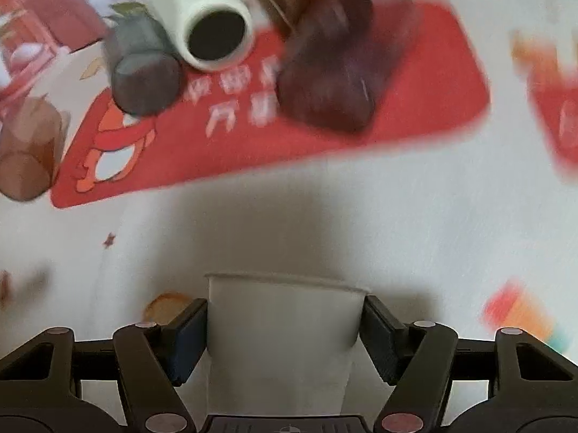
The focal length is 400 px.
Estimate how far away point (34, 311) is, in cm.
25.6
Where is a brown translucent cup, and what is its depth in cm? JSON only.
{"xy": [30, 143], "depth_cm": 30.9}
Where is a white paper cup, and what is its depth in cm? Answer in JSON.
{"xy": [281, 334], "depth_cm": 11.6}
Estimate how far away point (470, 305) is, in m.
0.160
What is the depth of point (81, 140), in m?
0.361
